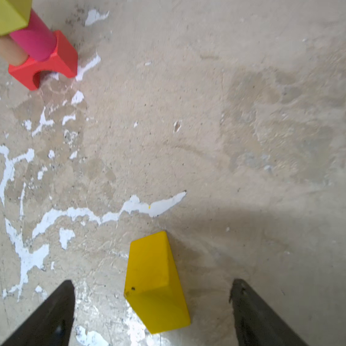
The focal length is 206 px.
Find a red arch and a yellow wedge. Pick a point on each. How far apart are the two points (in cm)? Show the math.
Red arch: at (49, 66), depth ≈ 20.4 cm
Yellow wedge: at (146, 261), depth ≈ 13.5 cm
Difference across the image ≈ 18.3 cm
Depth difference = 20.4 − 13.5 = 6.9 cm
Straight-line distance = √(difference across the image² + depth difference²) = √(18.3² + 6.9²) = 19.6 cm
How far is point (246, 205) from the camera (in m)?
0.141
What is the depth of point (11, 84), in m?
0.249
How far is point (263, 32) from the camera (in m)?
0.169
